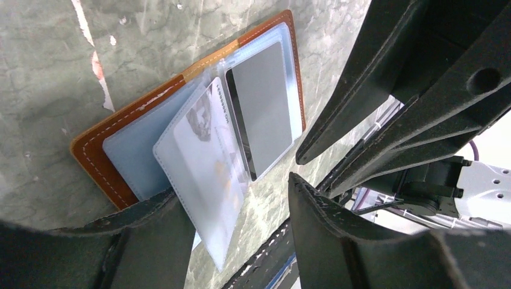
<question>my fingertips and the brown card holder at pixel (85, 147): how far apart?
Options: 13.0 cm | 7.9 cm</question>
<answer>7.9 cm</answer>
